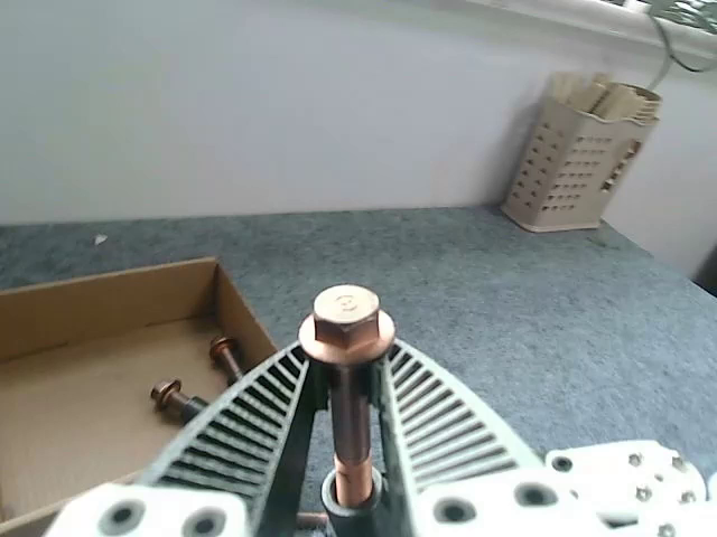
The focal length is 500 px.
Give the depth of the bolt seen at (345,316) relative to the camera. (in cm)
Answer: 11.5cm
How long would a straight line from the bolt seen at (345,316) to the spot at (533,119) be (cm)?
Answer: 60.5cm
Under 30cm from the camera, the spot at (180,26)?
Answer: no
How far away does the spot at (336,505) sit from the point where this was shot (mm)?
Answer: 139mm
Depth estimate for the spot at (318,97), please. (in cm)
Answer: 49.5cm
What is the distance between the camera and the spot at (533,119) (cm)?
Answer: 64.0cm
